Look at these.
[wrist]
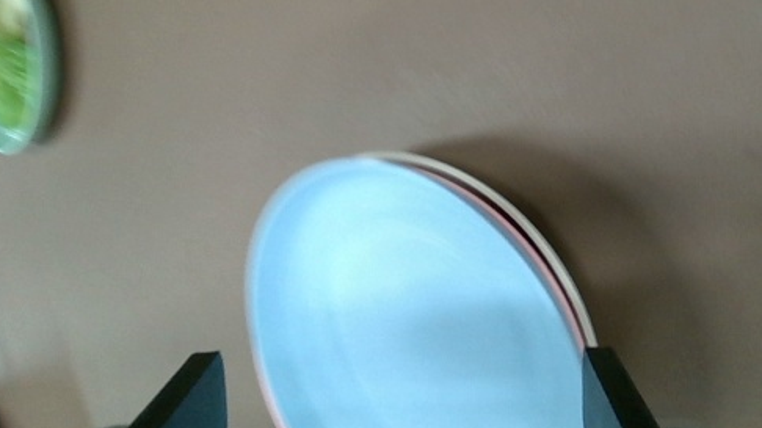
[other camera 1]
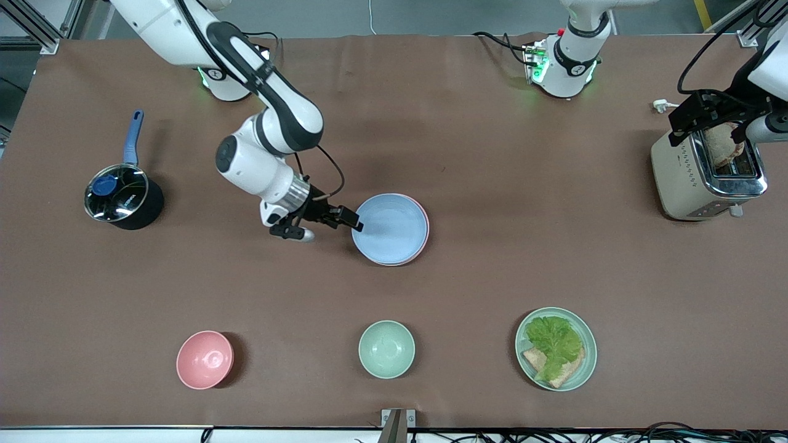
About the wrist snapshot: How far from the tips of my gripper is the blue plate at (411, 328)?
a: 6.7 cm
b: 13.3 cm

b

